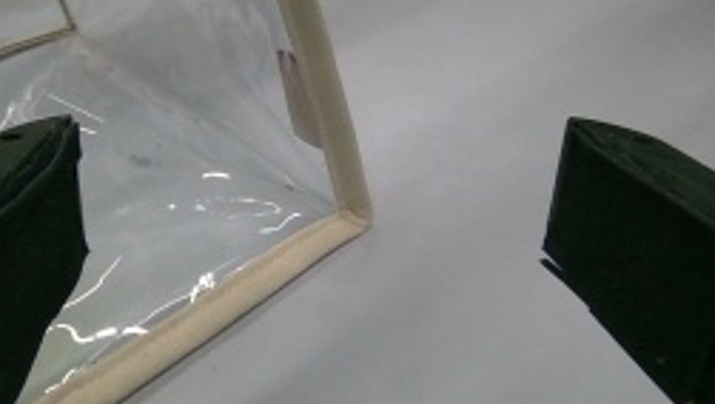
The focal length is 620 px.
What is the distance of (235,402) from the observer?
161 mm

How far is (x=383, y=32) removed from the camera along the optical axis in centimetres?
32.8

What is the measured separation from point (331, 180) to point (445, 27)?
165 mm

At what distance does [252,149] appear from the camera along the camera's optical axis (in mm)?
247

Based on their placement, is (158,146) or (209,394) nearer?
(209,394)

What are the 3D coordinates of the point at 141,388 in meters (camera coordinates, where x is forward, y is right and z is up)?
(0.164, -0.058, -0.050)

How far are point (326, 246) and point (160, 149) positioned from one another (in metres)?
0.09

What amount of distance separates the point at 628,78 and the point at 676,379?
224mm

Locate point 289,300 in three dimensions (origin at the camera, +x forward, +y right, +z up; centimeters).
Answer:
(18.8, -2.1, -2.9)

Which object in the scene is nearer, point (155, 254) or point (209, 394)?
point (209, 394)

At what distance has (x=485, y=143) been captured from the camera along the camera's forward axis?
248mm

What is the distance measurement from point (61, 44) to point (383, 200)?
22.8 cm

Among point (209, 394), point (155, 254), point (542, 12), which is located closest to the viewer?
point (209, 394)

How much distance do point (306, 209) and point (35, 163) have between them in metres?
0.15

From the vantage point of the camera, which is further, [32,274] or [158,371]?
[158,371]

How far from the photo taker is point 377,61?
11.94 inches

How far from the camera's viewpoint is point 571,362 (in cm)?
17.2

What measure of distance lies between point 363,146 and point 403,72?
2.49 inches

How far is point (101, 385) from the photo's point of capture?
0.521 ft

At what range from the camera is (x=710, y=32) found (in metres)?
0.32

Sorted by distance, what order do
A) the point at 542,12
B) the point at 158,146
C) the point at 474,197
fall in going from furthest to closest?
the point at 542,12
the point at 158,146
the point at 474,197

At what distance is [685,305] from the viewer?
85 mm

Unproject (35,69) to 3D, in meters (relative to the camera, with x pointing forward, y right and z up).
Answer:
(0.308, -0.173, 0.071)
